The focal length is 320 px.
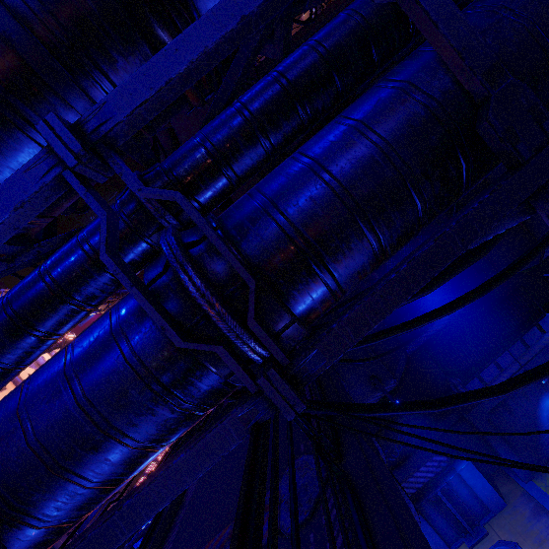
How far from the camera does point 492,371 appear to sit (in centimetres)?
1379

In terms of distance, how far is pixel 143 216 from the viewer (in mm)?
3155

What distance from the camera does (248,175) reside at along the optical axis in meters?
3.45

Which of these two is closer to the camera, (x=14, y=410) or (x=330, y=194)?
(x=330, y=194)

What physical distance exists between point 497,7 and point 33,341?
5.20 m

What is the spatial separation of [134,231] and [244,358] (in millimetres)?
1745

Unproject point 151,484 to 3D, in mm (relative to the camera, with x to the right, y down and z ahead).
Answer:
(-836, 1439, 2197)

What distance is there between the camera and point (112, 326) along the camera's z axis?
2.63 m

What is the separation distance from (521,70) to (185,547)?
6.63m

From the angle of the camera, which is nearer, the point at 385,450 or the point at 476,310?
the point at 385,450

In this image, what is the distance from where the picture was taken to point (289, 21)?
313 cm

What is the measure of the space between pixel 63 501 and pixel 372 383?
12.8 metres

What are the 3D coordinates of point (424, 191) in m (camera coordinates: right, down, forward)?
(1.22, -0.67, 2.49)

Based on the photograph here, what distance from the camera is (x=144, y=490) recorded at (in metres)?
2.20

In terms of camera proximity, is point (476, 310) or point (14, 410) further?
point (476, 310)

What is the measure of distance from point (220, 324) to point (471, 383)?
1559 cm

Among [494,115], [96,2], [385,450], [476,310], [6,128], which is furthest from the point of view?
[476,310]

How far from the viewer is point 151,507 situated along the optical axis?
220 cm

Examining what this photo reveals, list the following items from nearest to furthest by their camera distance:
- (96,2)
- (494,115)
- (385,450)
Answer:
1. (494,115)
2. (96,2)
3. (385,450)

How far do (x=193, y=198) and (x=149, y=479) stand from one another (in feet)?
7.97

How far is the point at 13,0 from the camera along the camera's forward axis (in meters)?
2.38

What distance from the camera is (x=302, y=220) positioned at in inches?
95.4

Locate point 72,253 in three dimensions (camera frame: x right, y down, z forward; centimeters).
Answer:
(-198, -20, 322)
